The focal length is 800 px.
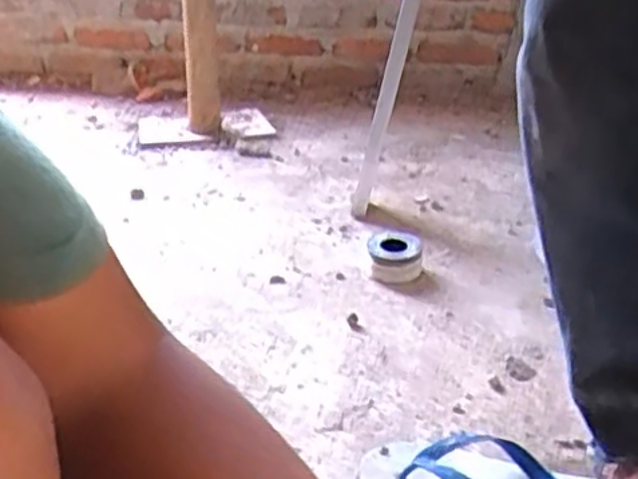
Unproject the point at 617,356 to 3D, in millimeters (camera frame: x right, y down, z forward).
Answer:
(242, 95, 638)

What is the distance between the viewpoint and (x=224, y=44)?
5.935ft

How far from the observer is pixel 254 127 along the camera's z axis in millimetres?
1652

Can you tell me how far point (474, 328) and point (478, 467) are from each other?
0.250 meters

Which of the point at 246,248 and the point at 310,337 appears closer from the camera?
the point at 310,337

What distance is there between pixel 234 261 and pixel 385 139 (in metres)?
0.442

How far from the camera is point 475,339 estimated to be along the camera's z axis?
1.009 metres

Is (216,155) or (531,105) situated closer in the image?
(531,105)

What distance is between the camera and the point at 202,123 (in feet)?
5.321

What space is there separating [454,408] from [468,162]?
714 millimetres

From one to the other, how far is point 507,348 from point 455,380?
10.0cm

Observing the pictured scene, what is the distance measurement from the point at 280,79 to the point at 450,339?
97.8 centimetres

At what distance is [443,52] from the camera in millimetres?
1710

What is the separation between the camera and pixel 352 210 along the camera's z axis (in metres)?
1.333

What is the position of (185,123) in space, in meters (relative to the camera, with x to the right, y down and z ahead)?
(-0.271, -0.235, 1.635)

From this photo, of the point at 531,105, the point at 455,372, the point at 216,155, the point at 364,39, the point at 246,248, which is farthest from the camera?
the point at 364,39

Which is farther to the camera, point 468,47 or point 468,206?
point 468,47

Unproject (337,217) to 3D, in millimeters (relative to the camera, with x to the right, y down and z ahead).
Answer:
(31, -36, 1295)

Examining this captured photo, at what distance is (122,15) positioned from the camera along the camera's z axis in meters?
1.803

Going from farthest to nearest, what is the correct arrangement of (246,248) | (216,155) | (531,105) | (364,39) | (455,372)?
1. (364,39)
2. (216,155)
3. (246,248)
4. (455,372)
5. (531,105)

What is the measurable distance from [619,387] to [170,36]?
4.546 feet

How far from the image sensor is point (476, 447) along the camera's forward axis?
81.5cm

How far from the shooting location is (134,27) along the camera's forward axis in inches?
70.85
